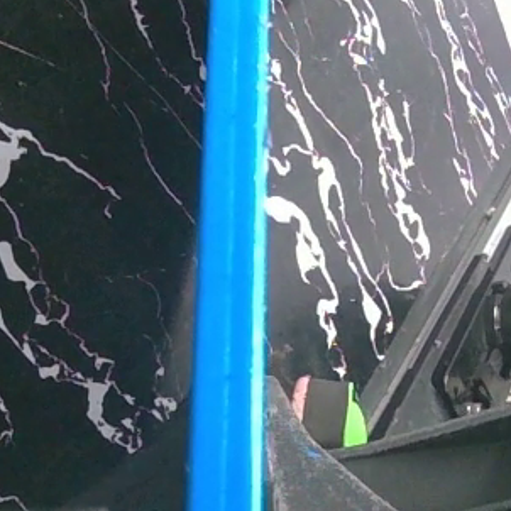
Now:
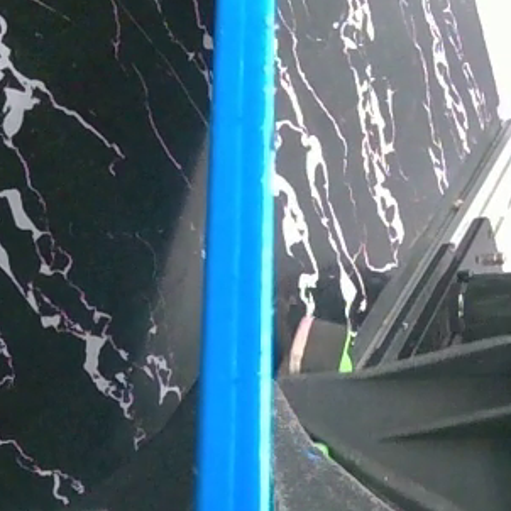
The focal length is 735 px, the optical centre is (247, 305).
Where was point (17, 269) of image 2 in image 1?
[11, 322]
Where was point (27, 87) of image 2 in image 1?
[13, 137]
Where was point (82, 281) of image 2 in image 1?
[80, 328]
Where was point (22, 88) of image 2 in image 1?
[8, 139]
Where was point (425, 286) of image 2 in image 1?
[458, 301]
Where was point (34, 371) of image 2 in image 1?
[34, 424]
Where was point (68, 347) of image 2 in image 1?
[69, 397]
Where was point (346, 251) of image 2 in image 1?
[367, 272]
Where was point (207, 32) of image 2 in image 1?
[202, 63]
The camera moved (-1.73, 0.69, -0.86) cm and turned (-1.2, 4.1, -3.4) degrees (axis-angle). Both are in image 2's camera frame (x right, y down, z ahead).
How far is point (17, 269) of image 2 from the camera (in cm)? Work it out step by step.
In image 1: (11, 322)
Lens distortion: small
Corrected for the turn = (11, 322) rotated by (1.2, -4.1, 3.4) degrees = (-49, 291)
Shift in x = -49 - 17 = -66 px
Pixels from centre = -49 - 247 = -296 px
Depth = (focal length * move right - pixels from centre * move ahead) / shift = (735 * (-1.73) - (-296) * (-0.86)) / (-66) = (-1271.55 - 254.56) / (-66) = -1526.11 / (-66) = 23.1 cm
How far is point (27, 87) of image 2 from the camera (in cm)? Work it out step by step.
In image 1: (13, 137)
Lens distortion: small
Corrected for the turn = (13, 137) rotated by (1.2, -4.1, 3.4) degrees = (-36, 101)
Shift in x = -36 - 27 = -63 px
Pixels from centre = -36 - 247 = -283 px
Depth = (focal length * move right - pixels from centre * move ahead) / shift = (735 * (-1.73) - (-283) * (-0.86)) / (-63) = (-1271.55 - 243.38) / (-63) = -1514.93 / (-63) = 24.0 cm
